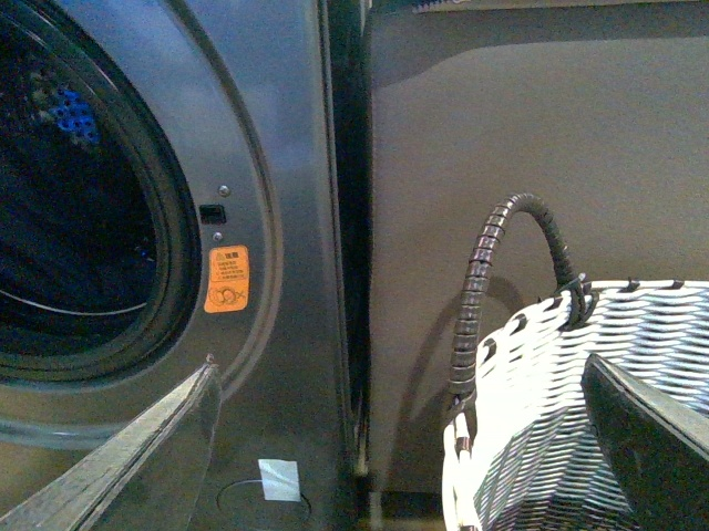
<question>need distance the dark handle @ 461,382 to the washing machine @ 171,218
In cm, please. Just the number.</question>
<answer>24.1</answer>
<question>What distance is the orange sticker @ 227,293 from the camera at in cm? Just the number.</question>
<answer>35.4</answer>
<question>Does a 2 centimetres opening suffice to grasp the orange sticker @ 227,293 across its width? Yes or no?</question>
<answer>No</answer>
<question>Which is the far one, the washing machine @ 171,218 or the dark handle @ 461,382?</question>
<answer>washing machine</answer>
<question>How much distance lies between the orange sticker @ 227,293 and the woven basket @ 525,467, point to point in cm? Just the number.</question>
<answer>29.9</answer>
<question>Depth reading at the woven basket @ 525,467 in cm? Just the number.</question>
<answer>38.7</answer>
